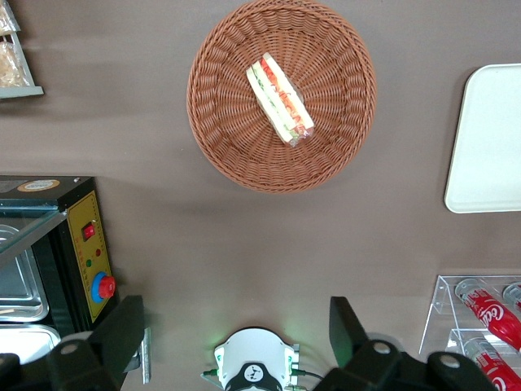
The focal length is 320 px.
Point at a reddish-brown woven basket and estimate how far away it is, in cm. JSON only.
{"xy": [317, 48], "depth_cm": 49.5}
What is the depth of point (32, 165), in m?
0.583
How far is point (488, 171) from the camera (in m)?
0.587
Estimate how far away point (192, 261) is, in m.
0.662
